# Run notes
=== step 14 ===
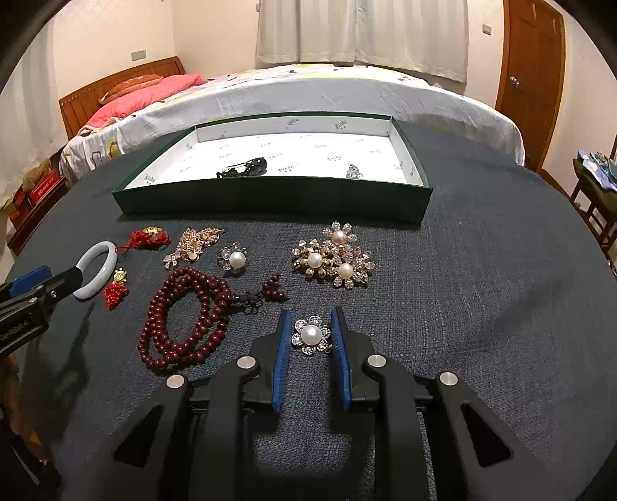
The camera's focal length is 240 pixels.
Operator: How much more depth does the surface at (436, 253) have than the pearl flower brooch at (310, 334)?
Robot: Around 4 cm, I think.
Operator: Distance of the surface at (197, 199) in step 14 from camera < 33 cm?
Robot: yes
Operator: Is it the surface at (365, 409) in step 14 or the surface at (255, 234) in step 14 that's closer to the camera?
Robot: The surface at (365, 409) in step 14 is closer.
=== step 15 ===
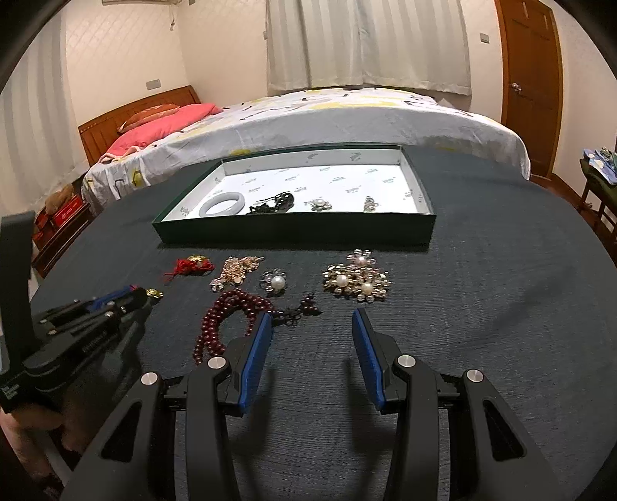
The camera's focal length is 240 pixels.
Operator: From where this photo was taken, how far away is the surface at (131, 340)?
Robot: It's roughly 16 cm from the lens.
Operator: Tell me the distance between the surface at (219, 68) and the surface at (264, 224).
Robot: It's about 231 cm.
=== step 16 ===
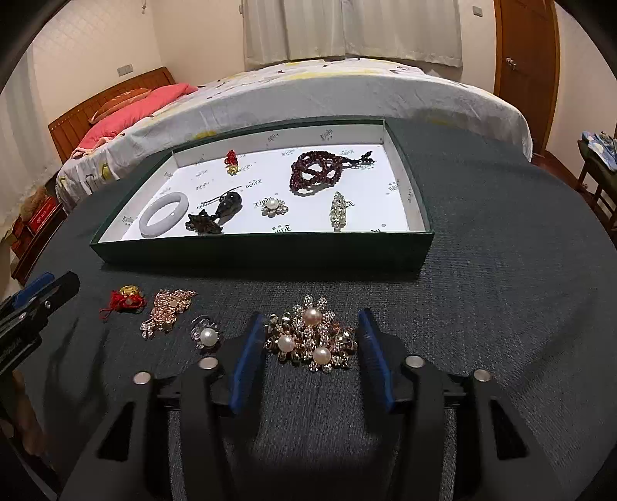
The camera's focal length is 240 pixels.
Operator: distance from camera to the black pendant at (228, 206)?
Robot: About 20 cm.
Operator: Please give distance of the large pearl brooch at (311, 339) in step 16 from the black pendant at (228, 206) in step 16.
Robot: Just about 14 cm.
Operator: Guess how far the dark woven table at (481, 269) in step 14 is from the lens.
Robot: The depth is 14 cm.
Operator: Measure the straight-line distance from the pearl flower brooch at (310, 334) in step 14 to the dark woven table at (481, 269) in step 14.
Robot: Around 13 cm, point to point.
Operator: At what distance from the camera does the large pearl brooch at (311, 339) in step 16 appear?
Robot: 12 cm.
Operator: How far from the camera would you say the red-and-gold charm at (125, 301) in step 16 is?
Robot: 15 cm from the camera.
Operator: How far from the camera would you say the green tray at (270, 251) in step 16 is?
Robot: 15 cm.
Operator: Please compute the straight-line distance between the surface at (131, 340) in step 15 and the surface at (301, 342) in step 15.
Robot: They're about 17 cm apart.
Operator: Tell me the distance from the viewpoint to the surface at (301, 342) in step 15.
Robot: 16 cm from the camera.
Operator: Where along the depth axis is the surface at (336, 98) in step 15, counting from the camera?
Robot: Roughly 83 cm from the viewpoint.
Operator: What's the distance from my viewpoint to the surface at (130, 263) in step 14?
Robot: That's 16 cm.
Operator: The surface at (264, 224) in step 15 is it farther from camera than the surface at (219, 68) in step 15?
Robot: no
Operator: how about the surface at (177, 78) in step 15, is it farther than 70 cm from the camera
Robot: yes
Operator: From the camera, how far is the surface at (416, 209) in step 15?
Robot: Close to 25 cm.
